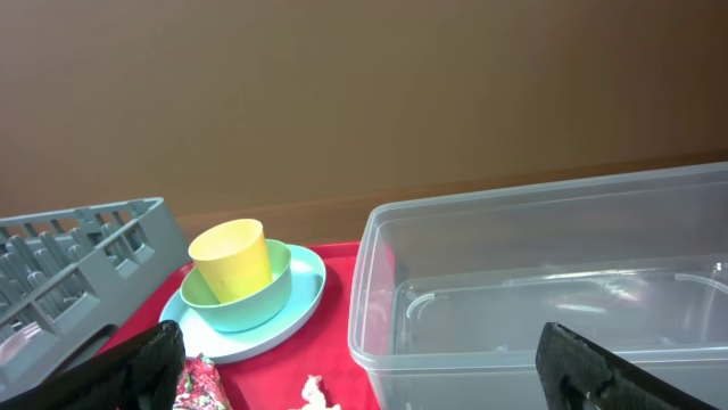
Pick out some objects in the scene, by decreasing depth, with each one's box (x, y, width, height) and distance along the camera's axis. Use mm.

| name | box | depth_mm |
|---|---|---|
| light blue plate | [159, 245, 166, 119] | 429 |
| gray dish rack | [0, 198, 190, 203] | 370 |
| clear plastic bin | [348, 164, 380, 246] | 360 |
| green bowl | [180, 239, 111, 94] | 354 |
| yellow cup | [189, 219, 83, 84] | 342 |

